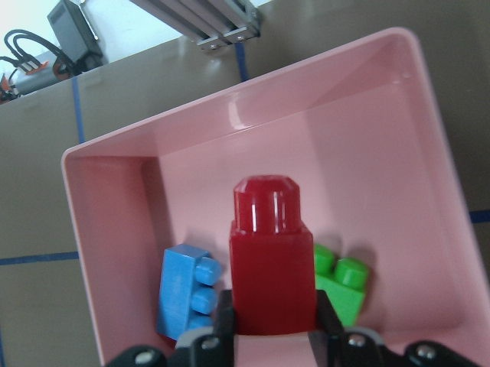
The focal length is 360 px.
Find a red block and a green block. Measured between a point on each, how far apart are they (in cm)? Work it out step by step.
Red block: pixel (271, 242), depth ≈ 13.2 cm
Green block: pixel (342, 279), depth ≈ 31.1 cm
Difference across the image ≈ 9.7 cm
Depth difference = 31.1 - 13.2 = 17.9 cm
Distance = √(difference across the image² + depth difference²) = √(9.7² + 17.9²) = 20.4 cm
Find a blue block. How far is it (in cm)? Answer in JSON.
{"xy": [189, 271], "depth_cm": 37.2}
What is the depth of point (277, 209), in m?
0.134
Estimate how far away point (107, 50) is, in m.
0.551
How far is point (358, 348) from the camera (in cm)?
10.8
